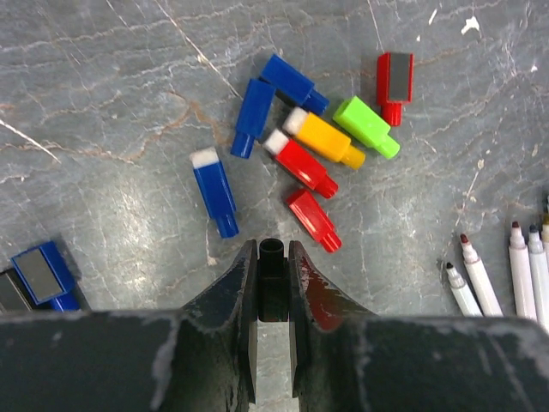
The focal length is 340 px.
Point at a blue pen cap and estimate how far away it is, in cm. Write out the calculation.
Pixel: (210, 176)
Edge pixels: (202, 150), (230, 236)
Span in pixels = sqrt((230 - 202)**2 + (236 - 150)**2) = 90 px
True span ~ 4.0 cm
Distance from the camera = focal length * true span / span in pixels = 340 * 4.0 / 90 = 15.1 cm
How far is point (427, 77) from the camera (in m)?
0.171
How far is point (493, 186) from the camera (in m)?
0.188
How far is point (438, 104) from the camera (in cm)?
17.4
